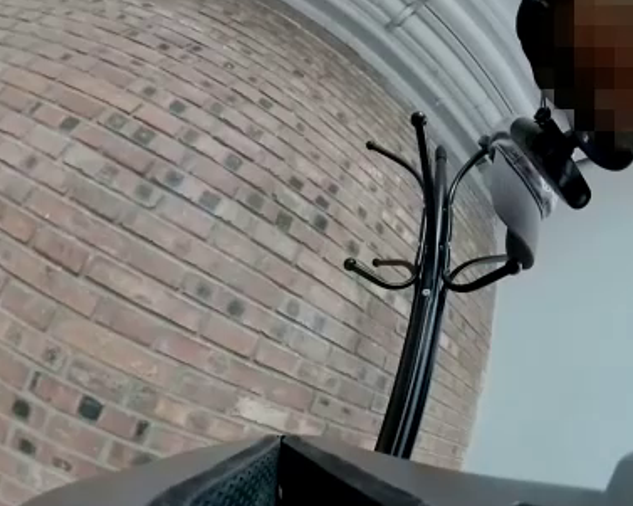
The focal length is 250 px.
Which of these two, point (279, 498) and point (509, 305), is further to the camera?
point (509, 305)

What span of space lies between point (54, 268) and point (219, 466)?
49.7cm

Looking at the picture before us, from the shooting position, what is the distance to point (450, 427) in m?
0.778

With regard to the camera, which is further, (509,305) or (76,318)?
(509,305)

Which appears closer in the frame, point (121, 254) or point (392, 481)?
point (392, 481)

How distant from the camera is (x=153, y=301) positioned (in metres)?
0.394

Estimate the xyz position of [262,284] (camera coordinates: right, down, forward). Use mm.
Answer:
(-113, 66, 525)

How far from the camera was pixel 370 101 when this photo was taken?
3.253ft

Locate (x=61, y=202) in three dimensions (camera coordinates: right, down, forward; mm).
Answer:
(-466, -125, 346)

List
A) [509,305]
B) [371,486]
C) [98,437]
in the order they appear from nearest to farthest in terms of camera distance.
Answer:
[371,486] < [98,437] < [509,305]

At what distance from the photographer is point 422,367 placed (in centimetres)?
31.2

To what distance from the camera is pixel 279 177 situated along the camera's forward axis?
0.630 meters

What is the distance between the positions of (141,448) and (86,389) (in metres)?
0.148

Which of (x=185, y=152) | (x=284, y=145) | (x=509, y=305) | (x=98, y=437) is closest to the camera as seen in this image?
(x=98, y=437)

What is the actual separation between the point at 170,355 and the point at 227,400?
0.143m

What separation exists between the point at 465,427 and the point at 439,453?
21.4 centimetres

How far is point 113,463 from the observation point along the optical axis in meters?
0.256

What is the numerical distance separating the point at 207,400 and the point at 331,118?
2.839 feet

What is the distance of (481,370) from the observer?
97.4 centimetres

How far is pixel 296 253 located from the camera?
23.36 inches

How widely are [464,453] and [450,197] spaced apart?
1.058 metres

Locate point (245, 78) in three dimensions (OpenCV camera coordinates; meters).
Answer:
(-0.184, -0.514, 0.677)

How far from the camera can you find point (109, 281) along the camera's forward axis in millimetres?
362
